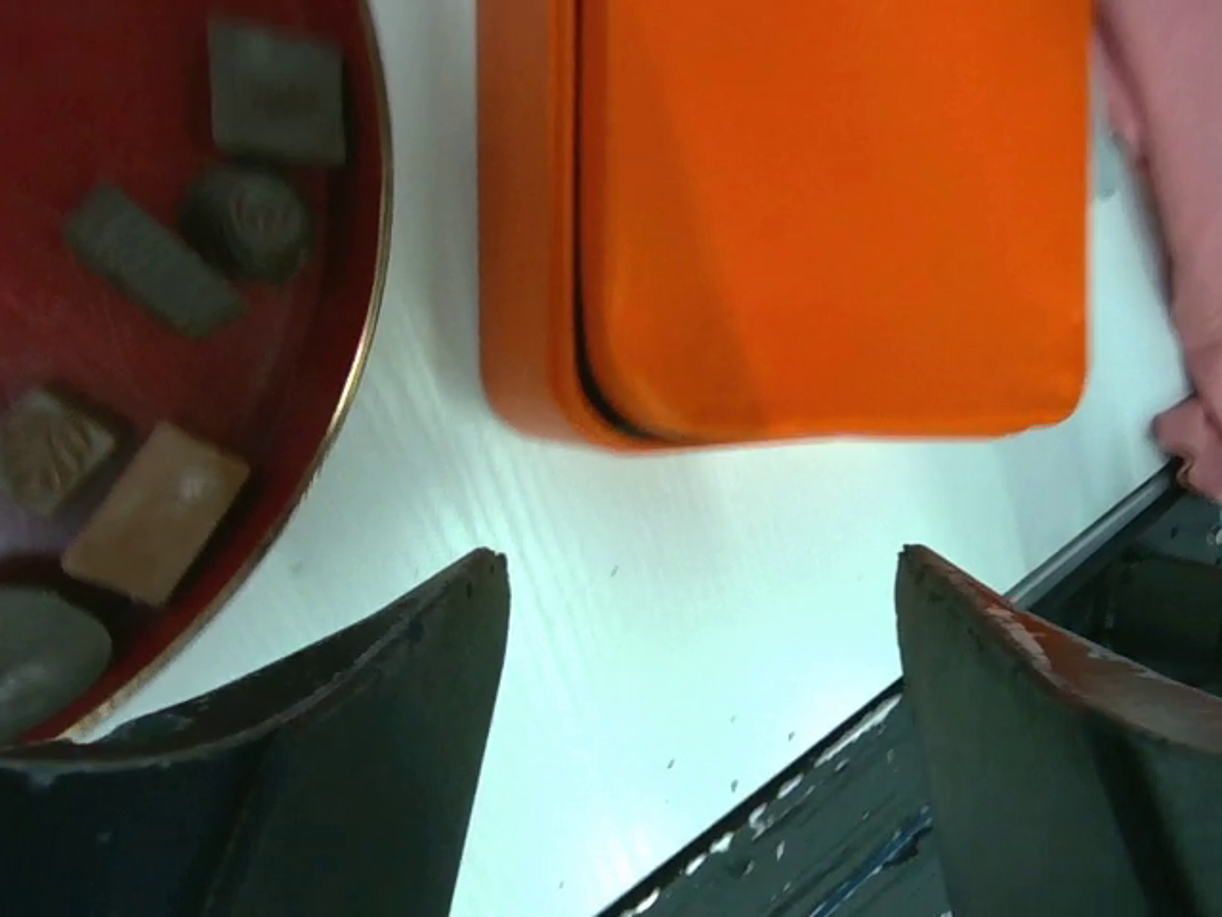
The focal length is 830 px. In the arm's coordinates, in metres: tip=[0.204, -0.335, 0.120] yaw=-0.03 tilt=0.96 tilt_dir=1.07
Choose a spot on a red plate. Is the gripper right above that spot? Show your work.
Red plate: at (46, 94)
Going straight down, the gripper lands at: (497, 506)
Error right in the picture ≈ -0.100 m
Error up in the picture ≈ 0.096 m
Picture right, in the arm's axes = (cos(yaw), sin(yaw)) = (cos(-0.03), sin(-0.03)) = (1.000, -0.030)
Picture up, in the arm's axes = (-sin(yaw), cos(yaw)) = (0.030, 1.000)
Move = error right × picture right + error up × picture up = -0.100 × (1.000, -0.030) + 0.096 × (0.030, 1.000) = (-0.097, 0.099) m
New position = tip + move = (0.204, -0.335) + (-0.097, 0.099) = (0.107, -0.236) m
Distance to move = √((-0.097)² + 0.099²) = 0.139 m
Lined up (within 0.02 m)? 0.139 ≥ 0.02, so no
